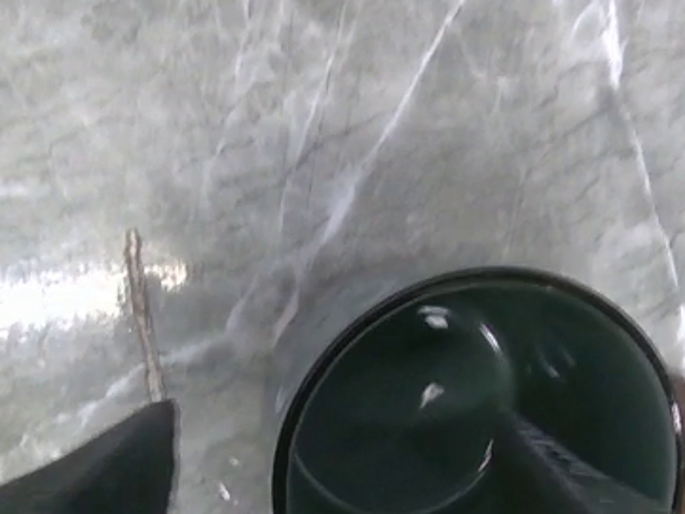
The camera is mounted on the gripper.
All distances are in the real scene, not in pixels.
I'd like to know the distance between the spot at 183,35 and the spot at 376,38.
5.9 centimeters
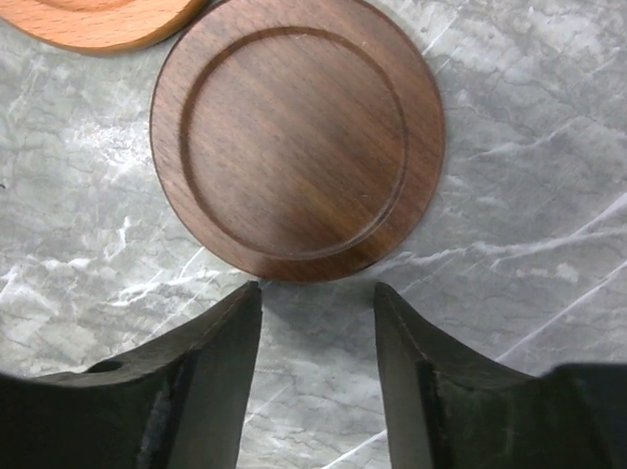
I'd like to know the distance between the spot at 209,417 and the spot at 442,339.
5.3 centimeters
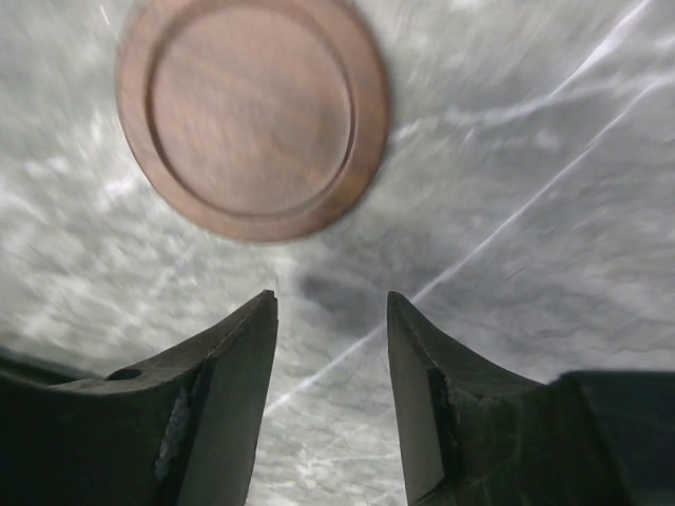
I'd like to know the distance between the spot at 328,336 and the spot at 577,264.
9.9 centimeters
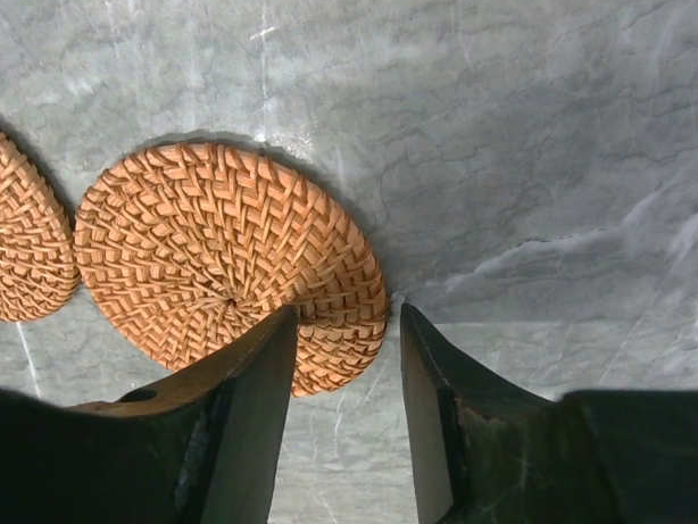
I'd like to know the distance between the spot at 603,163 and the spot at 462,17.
5.0 centimeters
